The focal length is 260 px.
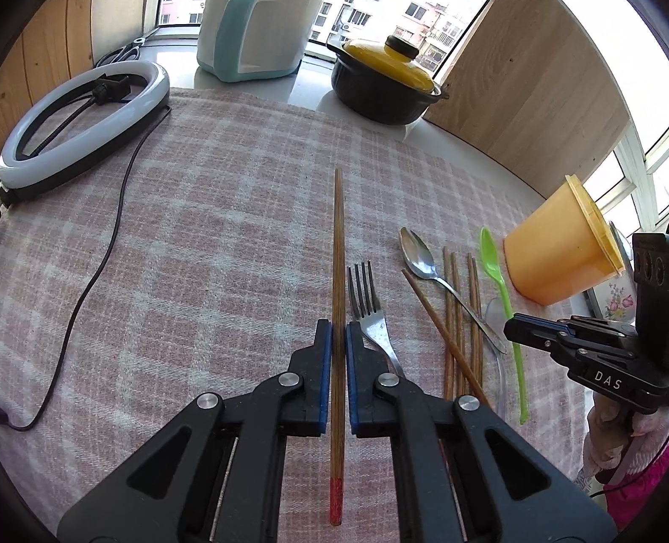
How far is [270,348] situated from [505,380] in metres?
0.227

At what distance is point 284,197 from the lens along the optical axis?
20.6 centimetres

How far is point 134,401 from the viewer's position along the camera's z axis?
0.106 metres

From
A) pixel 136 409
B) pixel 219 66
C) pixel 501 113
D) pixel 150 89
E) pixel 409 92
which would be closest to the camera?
pixel 136 409

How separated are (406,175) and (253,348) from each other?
0.805ft

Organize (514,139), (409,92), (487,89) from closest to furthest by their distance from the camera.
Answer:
1. (409,92)
2. (487,89)
3. (514,139)

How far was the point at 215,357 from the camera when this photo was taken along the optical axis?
0.456ft

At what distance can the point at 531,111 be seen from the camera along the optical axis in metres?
0.338

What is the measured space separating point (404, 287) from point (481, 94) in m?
0.414

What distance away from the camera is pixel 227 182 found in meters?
0.193

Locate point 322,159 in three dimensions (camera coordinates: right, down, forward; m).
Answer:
(-0.012, -0.111, 0.243)

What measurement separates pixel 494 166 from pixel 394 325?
1.504 ft

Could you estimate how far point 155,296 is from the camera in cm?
13.9

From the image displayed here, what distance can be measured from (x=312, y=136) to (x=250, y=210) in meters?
0.126

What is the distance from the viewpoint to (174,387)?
0.399 ft

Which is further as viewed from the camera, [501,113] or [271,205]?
[501,113]

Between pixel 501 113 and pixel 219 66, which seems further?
pixel 501 113

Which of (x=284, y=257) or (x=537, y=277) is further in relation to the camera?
(x=537, y=277)

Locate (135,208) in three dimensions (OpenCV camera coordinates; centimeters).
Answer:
(-15.4, -4.7, 15.4)

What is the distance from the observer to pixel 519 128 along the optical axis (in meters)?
0.379

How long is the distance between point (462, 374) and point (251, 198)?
0.227m

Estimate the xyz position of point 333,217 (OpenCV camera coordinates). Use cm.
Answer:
(-0.1, -4.5, 21.4)

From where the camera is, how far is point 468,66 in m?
0.296
